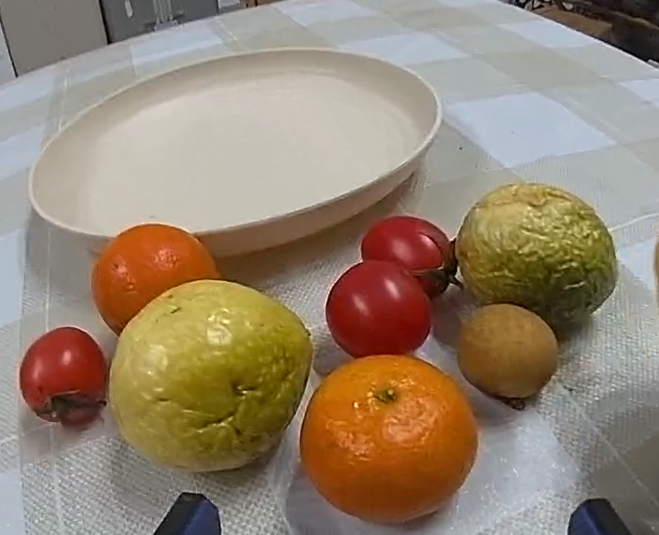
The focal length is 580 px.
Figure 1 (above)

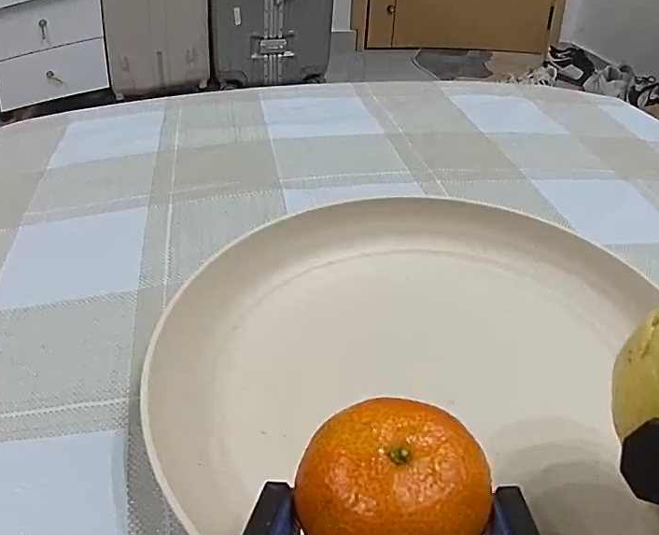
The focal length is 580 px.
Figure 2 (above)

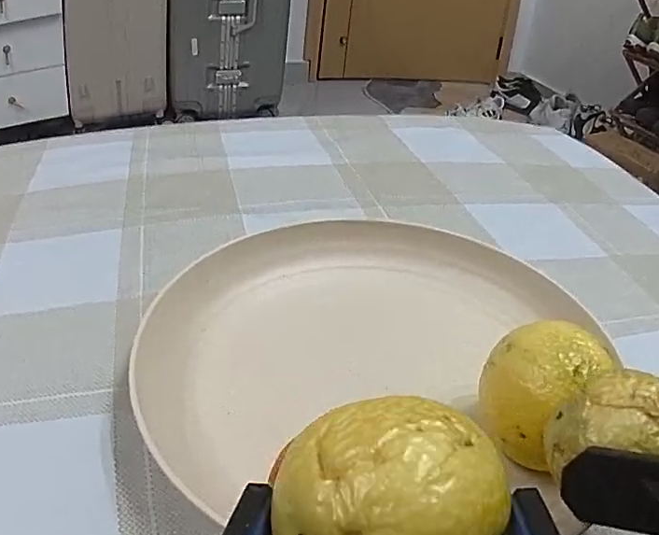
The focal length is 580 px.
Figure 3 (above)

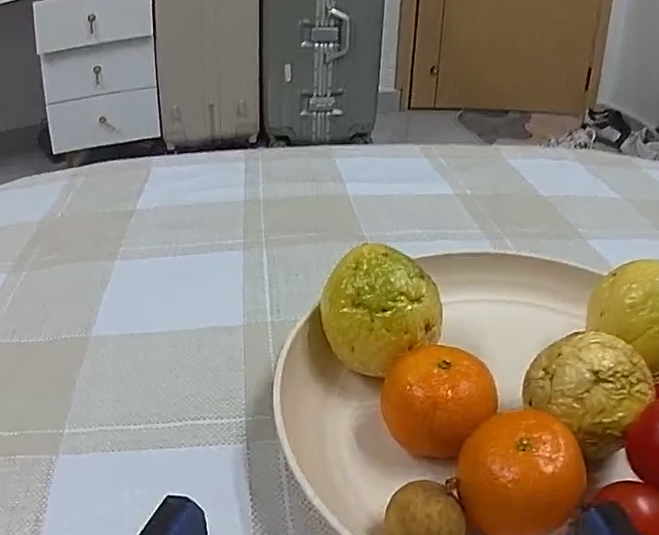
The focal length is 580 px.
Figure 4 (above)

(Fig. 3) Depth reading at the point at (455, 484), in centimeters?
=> 10.3cm
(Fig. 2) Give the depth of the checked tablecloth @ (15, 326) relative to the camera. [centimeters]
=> 26.1cm
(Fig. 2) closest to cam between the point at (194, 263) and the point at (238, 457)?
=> the point at (238, 457)
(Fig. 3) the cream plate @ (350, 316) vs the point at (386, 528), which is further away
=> the cream plate @ (350, 316)
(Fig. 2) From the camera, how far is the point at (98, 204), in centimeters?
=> 35.5cm
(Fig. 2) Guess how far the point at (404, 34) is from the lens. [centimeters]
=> 295.3cm
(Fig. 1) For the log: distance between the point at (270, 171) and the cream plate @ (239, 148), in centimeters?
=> 3.6cm
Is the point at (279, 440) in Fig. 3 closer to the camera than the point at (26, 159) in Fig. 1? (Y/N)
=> Y
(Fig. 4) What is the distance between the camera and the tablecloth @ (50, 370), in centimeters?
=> 28.2cm
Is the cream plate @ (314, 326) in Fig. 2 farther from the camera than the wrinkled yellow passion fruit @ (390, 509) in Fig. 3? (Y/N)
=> Y
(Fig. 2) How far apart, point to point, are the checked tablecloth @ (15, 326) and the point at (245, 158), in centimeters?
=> 20.2cm
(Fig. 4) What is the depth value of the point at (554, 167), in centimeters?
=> 55.2cm
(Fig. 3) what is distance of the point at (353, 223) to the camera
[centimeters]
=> 34.5cm
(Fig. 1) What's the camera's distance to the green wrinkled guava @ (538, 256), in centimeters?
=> 18.0cm
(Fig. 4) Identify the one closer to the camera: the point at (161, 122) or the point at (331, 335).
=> the point at (331, 335)
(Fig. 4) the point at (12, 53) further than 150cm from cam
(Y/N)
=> Y
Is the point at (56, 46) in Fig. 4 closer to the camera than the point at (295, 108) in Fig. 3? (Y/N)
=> Y
